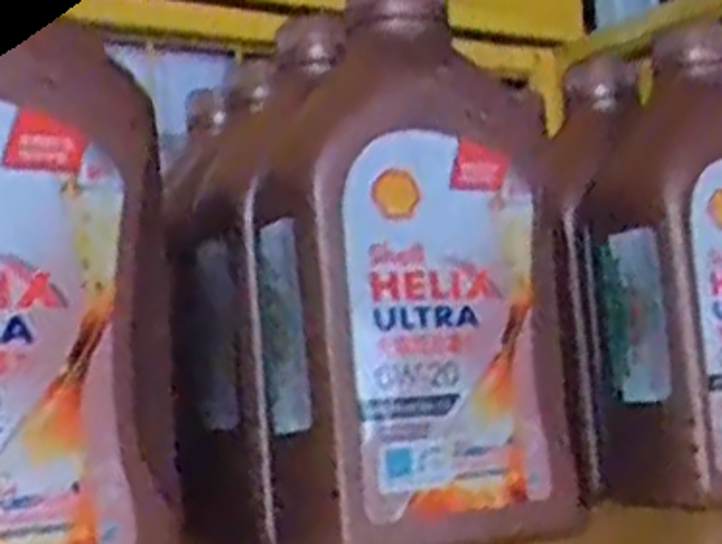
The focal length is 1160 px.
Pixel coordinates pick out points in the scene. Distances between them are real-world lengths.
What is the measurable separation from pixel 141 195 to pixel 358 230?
77 millimetres

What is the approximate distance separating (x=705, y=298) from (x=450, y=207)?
0.480 ft

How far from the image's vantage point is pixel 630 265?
20.24 inches

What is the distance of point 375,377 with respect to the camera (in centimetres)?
40.2

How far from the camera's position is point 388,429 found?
1.316ft

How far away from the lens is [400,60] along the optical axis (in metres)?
0.445

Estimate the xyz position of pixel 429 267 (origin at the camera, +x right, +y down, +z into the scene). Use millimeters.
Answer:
(25, -2, 419)

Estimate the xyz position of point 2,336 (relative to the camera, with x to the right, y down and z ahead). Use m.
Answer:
(-0.101, 0.018, 0.334)

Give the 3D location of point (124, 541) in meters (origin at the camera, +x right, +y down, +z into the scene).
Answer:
(-0.070, 0.080, 0.347)

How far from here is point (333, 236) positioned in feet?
1.331

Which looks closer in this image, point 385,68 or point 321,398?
point 321,398

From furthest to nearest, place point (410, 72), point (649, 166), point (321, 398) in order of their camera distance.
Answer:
1. point (649, 166)
2. point (410, 72)
3. point (321, 398)

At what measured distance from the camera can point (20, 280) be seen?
1.115 feet

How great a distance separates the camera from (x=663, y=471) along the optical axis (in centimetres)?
50.9

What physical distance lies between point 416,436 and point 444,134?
4.38 inches

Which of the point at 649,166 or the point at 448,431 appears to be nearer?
the point at 448,431

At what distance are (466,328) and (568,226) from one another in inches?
6.30

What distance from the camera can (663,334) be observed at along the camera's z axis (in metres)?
0.497

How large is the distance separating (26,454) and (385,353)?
12.8cm

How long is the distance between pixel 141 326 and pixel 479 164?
0.461 ft

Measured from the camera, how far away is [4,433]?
329 mm

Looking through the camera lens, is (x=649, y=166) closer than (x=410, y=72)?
No

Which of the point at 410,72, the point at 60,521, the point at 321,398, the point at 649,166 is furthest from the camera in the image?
the point at 649,166
